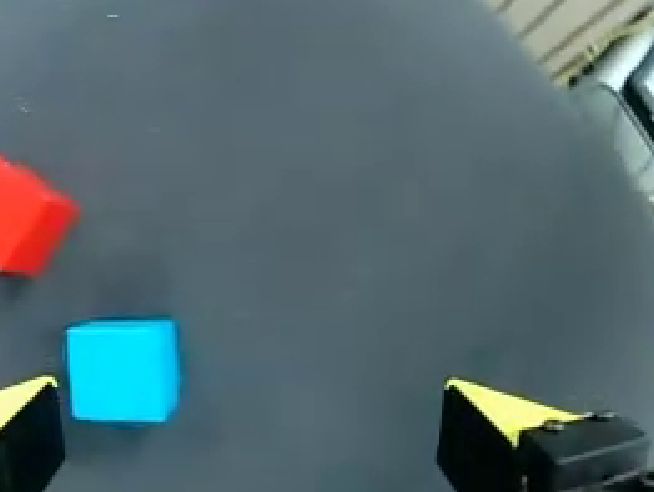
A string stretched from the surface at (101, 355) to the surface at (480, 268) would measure 14 centimeters.
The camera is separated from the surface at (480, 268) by 20 centimeters.
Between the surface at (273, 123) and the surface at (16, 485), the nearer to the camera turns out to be the surface at (16, 485).
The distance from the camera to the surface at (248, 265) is 19 centimeters.
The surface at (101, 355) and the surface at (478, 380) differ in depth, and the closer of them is the surface at (101, 355).
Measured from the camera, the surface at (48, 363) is 17 centimeters away.
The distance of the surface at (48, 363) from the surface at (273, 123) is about 12 centimeters.
